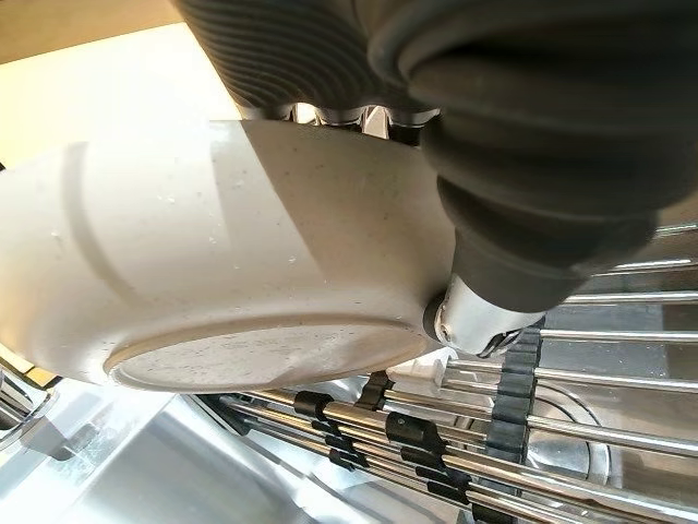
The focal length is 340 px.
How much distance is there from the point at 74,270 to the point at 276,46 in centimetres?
7.5

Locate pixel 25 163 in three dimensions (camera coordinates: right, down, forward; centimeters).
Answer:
(-8.0, -2.9, 8.3)

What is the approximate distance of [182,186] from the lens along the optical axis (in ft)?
0.27

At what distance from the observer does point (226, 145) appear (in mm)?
79

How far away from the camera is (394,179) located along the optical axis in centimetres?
9.2

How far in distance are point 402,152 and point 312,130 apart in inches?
0.96

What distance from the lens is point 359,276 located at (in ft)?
0.32

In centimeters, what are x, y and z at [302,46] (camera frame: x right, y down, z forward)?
(-1.0, -4.4, 6.5)

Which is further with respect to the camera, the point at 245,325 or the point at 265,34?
the point at 245,325

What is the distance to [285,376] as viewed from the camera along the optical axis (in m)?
0.17

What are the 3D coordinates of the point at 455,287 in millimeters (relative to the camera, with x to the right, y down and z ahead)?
(27, 2, 92)

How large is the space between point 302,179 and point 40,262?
72mm

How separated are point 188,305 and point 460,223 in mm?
75

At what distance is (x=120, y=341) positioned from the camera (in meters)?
0.11

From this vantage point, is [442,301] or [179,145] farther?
[442,301]

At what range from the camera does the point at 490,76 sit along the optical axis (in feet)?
0.14

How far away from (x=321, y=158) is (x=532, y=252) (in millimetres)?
53

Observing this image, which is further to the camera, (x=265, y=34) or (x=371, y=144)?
(x=371, y=144)

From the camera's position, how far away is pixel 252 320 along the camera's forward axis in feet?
0.33

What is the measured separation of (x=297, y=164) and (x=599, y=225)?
63 mm

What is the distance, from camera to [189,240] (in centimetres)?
8.4
